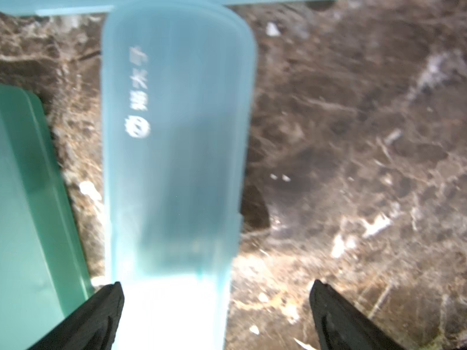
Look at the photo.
The gripper-frame move from the fingertips to the outer blue pencil case seen at (179, 50) is 0.8 in to the left, 3.9 in up and 2.5 in forward.
